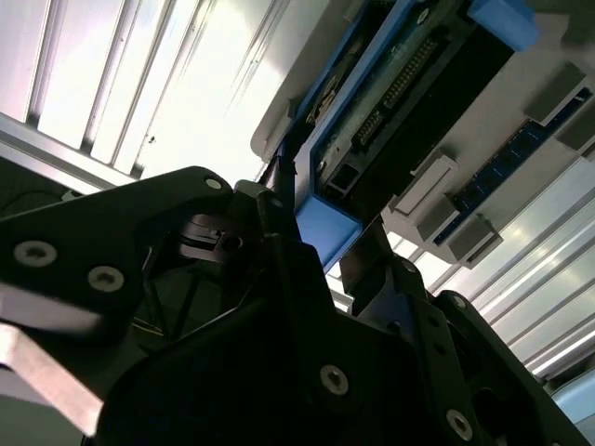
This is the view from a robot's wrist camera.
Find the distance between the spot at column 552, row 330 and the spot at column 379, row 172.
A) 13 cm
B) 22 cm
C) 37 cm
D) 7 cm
C) 37 cm
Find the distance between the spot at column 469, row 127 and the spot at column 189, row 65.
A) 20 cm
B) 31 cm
A) 20 cm
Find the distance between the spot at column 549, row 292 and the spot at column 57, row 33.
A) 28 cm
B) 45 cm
B) 45 cm
